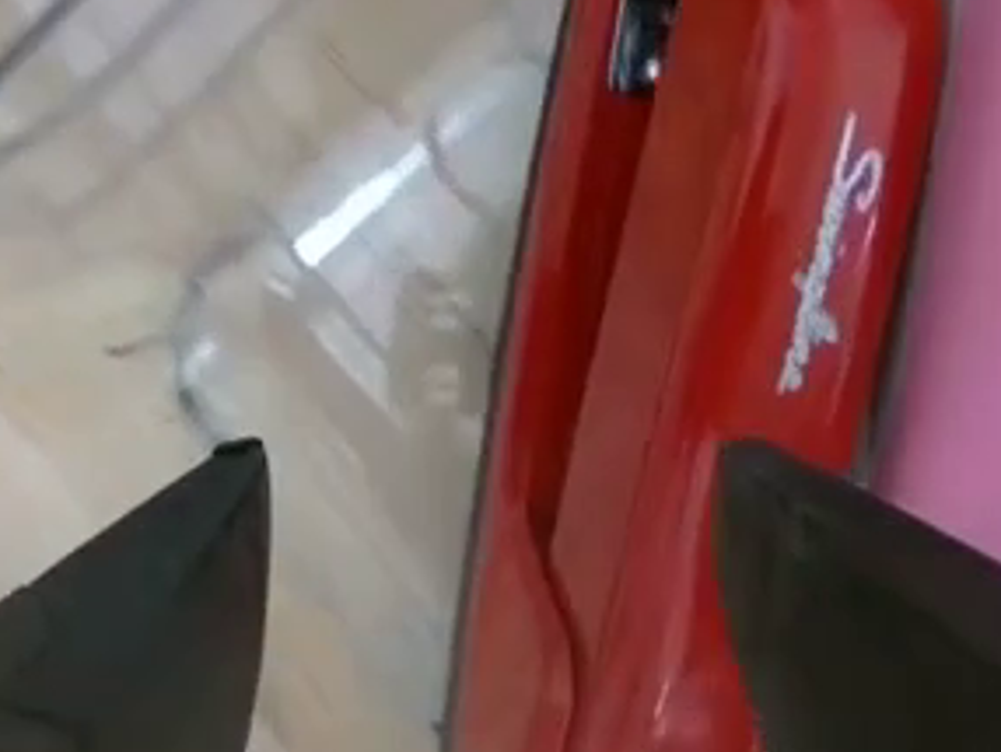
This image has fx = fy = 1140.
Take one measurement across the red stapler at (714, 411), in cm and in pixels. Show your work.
True size ≈ 6.0 cm
Opposite edges: (496, 371), (867, 440)
Apparent size = √((867 - 496)² + (440 - 371)²) = 377 px
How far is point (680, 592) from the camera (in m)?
0.159
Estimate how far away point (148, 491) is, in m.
0.244
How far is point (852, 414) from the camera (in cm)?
15.4
